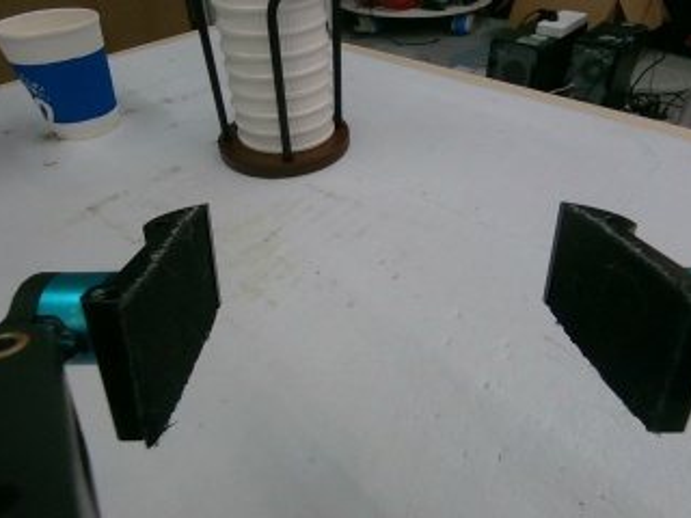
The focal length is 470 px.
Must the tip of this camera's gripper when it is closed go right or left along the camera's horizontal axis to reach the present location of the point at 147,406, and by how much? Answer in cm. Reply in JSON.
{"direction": "left", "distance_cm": 4.1}

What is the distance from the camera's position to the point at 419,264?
0.898 feet

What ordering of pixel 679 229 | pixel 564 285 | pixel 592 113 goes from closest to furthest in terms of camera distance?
pixel 564 285 → pixel 679 229 → pixel 592 113

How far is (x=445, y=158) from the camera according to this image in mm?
365

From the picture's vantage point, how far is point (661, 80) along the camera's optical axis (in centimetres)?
210.7

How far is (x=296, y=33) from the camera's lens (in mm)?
306

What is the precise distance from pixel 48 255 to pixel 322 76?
220mm

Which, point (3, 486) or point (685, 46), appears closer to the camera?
point (3, 486)

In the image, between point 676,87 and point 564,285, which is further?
point 676,87

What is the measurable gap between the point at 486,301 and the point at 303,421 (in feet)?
0.38

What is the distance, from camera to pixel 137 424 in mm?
74

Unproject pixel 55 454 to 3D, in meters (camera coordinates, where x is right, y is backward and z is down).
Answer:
(-0.030, -0.049, 0.021)

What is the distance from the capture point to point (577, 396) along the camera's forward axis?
205 mm

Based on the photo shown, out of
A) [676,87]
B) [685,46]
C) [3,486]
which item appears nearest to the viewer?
[3,486]

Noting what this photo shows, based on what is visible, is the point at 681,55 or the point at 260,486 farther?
the point at 681,55

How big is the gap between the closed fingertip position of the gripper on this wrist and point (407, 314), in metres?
0.14

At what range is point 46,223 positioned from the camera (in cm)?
32.0

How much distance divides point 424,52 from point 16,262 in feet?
8.48

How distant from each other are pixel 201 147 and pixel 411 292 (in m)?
0.24

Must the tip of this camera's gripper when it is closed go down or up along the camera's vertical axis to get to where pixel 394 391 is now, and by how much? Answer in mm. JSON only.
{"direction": "down", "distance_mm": 53}

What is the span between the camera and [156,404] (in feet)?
0.26

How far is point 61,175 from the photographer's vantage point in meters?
0.37

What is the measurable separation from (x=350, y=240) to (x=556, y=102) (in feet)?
0.91

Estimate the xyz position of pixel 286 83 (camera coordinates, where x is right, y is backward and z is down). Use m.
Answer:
(-0.041, -0.323, -0.121)

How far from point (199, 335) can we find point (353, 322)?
0.486 feet

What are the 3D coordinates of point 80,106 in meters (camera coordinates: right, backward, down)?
(-0.225, -0.396, -0.130)

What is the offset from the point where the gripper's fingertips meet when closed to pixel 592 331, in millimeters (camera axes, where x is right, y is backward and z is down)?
(41, 19, 8)
